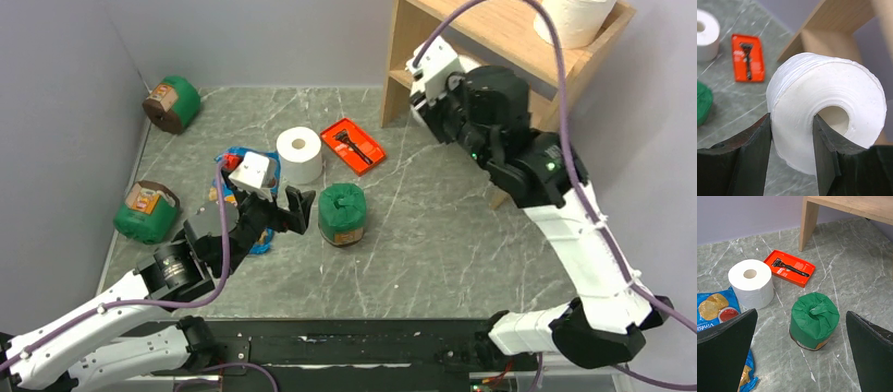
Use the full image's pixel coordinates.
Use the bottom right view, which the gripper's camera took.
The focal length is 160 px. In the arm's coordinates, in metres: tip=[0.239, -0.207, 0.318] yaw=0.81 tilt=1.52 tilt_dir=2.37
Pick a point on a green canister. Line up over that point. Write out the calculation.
Green canister: pixel (814, 322)
Where the gripper would land: (788, 374)
Gap right in the image ≈ 0.045 m
Gap up in the image ≈ 0.087 m
Image right, in the arm's axes = (cos(yaw), sin(yaw)) = (cos(0.81), sin(0.81)) = (0.689, 0.724)
Image up, in the arm's axes = (-sin(yaw), cos(yaw)) = (-0.724, 0.689)
Move = gap right × image right + gap up × image up = 0.045 × (0.689, 0.724) + 0.087 × (-0.724, 0.689) = (-0.032, 0.093) m
Goal = tip + move = (0.239, -0.207) + (-0.032, 0.093) = (0.207, -0.114) m
Length of the move = √((-0.032)² + 0.093²) = 0.098 m
Lined up already (within 0.02 m)? 0.098 ≥ 0.02, so no
